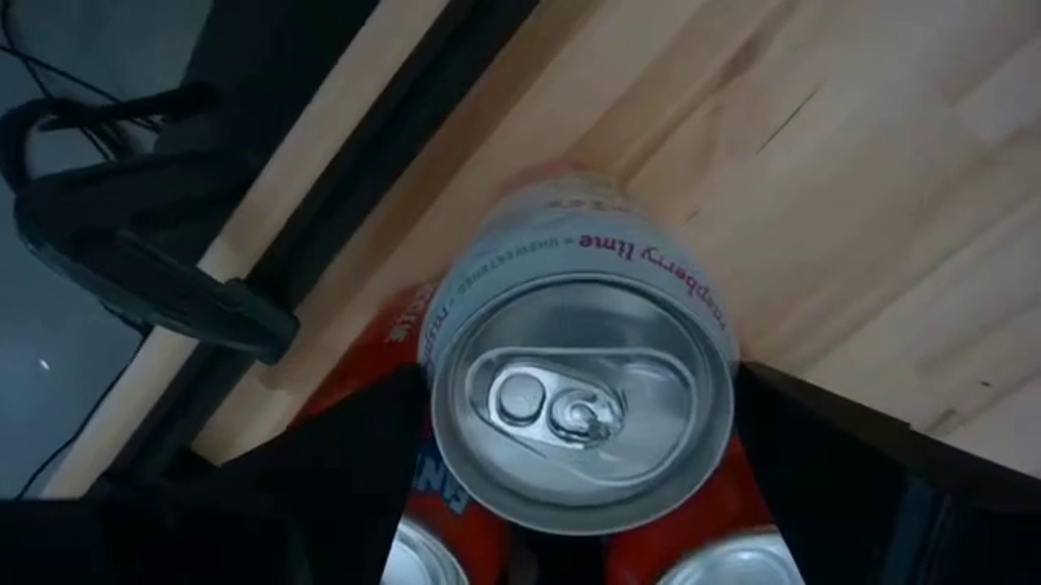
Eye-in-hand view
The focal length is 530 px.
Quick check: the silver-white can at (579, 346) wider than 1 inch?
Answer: yes
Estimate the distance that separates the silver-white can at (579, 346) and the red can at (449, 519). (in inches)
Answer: 1.9 inches
